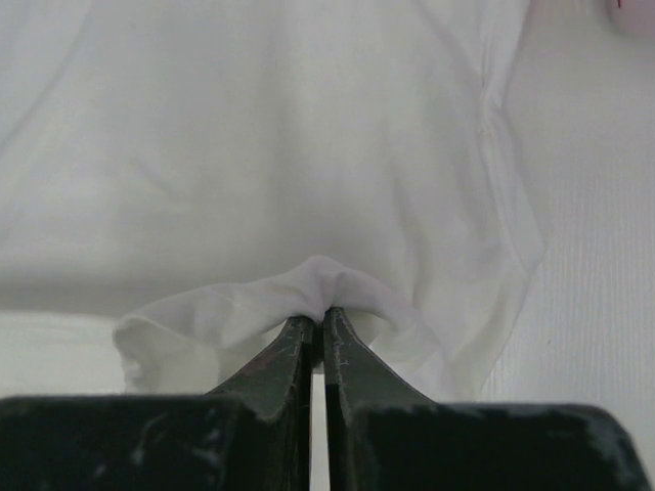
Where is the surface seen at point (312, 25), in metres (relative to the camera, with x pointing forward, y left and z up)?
(0.251, 0.008, 0.125)

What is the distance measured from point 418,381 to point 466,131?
5.84 inches

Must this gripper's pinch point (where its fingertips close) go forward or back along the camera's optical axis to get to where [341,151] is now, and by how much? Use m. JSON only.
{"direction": "forward", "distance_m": 0.112}

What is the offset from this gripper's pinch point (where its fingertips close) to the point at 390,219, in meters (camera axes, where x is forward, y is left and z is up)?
(0.115, -0.040, 0.037)

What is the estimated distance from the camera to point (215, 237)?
0.273m

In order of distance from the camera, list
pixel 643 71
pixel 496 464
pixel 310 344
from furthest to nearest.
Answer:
pixel 643 71 > pixel 310 344 > pixel 496 464

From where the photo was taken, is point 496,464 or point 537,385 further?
point 537,385

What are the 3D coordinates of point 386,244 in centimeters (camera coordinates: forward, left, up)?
(26.7, -3.6, 0.0)

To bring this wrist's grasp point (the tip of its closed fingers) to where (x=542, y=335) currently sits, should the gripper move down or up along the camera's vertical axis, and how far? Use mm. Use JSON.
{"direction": "down", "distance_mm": 34}

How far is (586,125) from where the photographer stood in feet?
0.821

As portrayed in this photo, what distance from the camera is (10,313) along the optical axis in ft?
0.946

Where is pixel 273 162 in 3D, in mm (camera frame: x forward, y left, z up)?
(264, 32, 49)

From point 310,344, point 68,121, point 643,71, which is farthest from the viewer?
point 68,121

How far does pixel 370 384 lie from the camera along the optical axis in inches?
3.15

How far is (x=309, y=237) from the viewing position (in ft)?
0.882

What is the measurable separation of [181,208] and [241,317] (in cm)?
14.2

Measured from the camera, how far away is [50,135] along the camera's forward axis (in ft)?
0.886

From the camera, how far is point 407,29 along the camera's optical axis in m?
0.249

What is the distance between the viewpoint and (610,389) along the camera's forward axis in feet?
0.890

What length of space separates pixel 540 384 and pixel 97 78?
0.329 m

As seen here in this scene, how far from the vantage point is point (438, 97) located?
253mm

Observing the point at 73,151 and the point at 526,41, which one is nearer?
the point at 526,41

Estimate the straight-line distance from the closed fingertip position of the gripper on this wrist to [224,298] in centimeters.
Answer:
3.3

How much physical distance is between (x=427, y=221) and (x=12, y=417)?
9.69 inches

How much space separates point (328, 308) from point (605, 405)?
0.782 ft

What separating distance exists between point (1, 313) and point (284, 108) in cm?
22.7

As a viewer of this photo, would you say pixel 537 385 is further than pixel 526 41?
Yes
